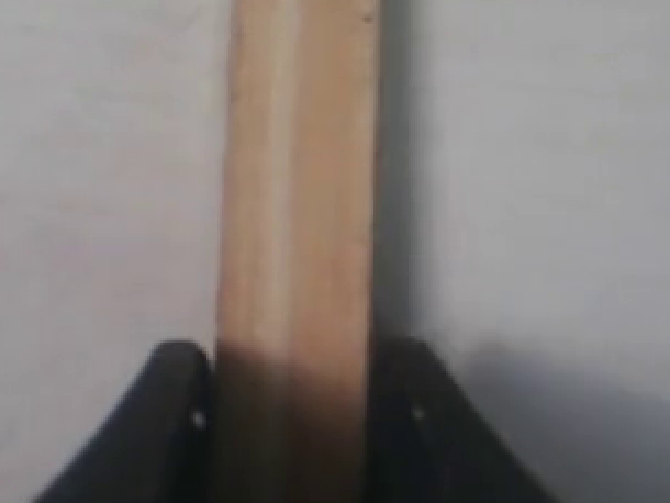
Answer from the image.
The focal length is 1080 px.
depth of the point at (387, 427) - 4.0 inches
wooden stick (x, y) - (297, 163)
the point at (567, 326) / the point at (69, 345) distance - 2.4 inches
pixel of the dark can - dark can not found
